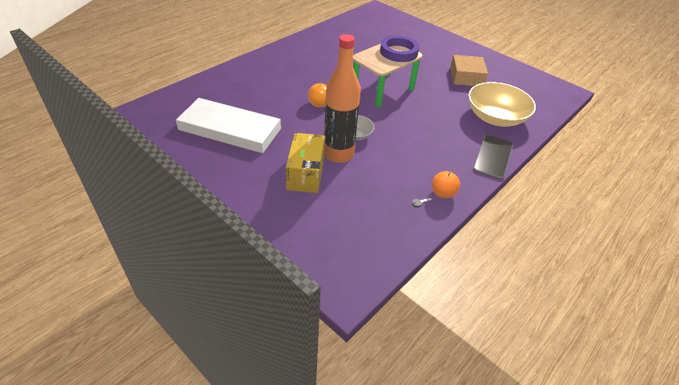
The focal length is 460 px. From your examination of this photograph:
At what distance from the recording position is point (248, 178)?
105.4cm

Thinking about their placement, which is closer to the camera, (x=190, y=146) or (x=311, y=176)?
(x=311, y=176)

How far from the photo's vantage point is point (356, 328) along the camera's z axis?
814 millimetres

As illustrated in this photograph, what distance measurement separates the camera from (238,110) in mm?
1182

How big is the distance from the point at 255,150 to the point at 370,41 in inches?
26.42

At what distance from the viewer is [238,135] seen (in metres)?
1.11

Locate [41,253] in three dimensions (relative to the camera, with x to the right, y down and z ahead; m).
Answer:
(-1.171, 0.240, 1.801)

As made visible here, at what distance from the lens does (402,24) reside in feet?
5.43

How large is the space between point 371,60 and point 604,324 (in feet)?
4.36

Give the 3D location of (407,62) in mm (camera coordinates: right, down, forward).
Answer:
(187, -355, 1252)

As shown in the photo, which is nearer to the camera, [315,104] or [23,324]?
[315,104]

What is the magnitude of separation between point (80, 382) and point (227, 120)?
3.308 ft

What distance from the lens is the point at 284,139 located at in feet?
3.81

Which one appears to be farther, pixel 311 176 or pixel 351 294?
pixel 311 176

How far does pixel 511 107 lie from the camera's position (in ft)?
4.26

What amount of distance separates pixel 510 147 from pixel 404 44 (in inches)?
16.39

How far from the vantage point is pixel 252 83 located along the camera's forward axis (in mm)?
1330

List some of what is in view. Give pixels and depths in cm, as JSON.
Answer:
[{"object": "bottle", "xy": [342, 106], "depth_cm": 99.4}, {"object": "bowl", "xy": [501, 103], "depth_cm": 131.1}, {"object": "box", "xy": [305, 163], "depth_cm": 99.7}]
